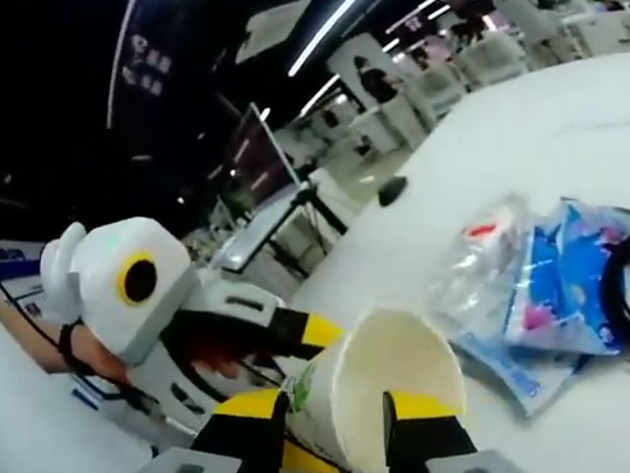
What's farther from the viewpoint: point (455, 198) or point (413, 288)? Tell me briefly.

Point (455, 198), by depth.

What's farther from the viewpoint: point (291, 193) or point (288, 288)? Tell me briefly.

Point (288, 288), by depth.

What's farther from the viewpoint: point (109, 288) or point (424, 226)? Tell me briefly.

Point (424, 226), by depth.

More than 300 mm between the camera and point (223, 301)? True or false?

False

How far apart, point to point, are point (291, 193) and point (413, 288)? Tell me briefly.

Looks like 412 mm.

Checking: how far is point (424, 226) from point (455, 198)? Tell me briefly.

Roughly 78 mm in a straight line.

how far point (288, 288) from point (109, 288)
Tell me briefly.

Around 1653 mm.

